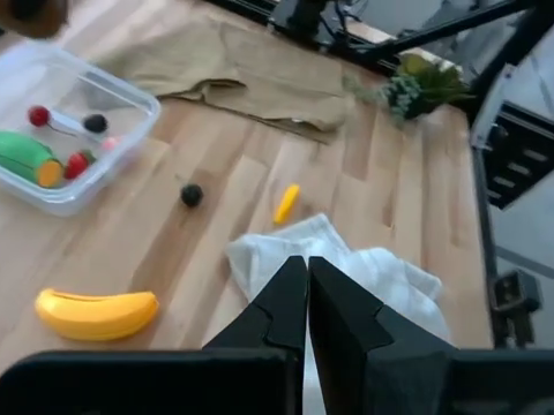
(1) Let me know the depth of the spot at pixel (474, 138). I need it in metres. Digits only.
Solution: 0.675
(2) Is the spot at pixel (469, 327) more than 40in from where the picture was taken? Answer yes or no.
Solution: no
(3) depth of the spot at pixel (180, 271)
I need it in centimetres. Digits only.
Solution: 38.1
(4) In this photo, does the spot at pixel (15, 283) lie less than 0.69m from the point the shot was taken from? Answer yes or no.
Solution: yes
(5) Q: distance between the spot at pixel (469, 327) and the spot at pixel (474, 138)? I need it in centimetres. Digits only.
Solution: 38.2
